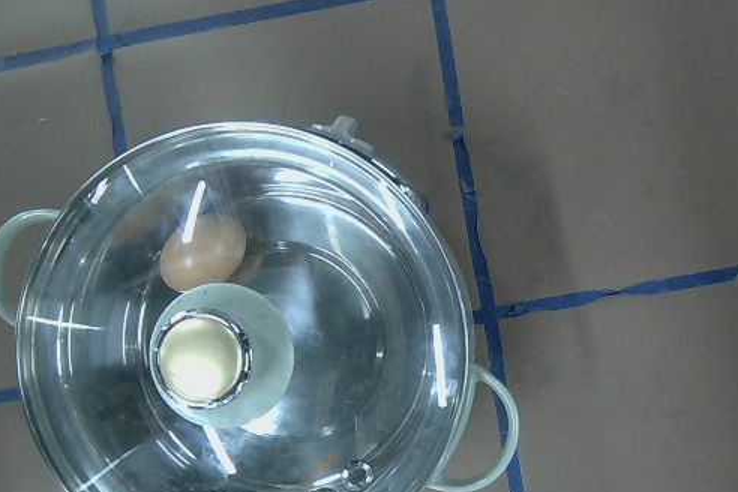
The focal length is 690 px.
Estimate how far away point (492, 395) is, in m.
0.49
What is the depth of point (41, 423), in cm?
36.7
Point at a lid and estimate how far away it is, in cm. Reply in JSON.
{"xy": [246, 311], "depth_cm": 32.0}
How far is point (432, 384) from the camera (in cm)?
37.7
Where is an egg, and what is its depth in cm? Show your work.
Pixel: (203, 255)
Edge pixels: (159, 261), (245, 239)
Apparent size = √((245 - 159)² + (261 - 239)²) = 89 px
Physical size ≈ 5.2 cm
Depth = focal length × physical size / apparent size = 690 × 5.2 / 89 = 40.3 cm
